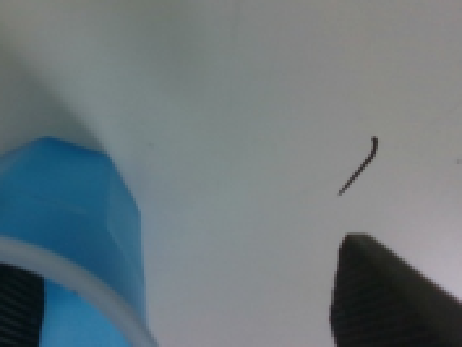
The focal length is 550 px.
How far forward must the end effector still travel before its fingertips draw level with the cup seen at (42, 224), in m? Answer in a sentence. The cup seen at (42, 224) is 0.021 m ahead.
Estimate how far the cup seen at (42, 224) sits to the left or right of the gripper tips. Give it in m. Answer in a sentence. It comes to 0.036 m to the left.
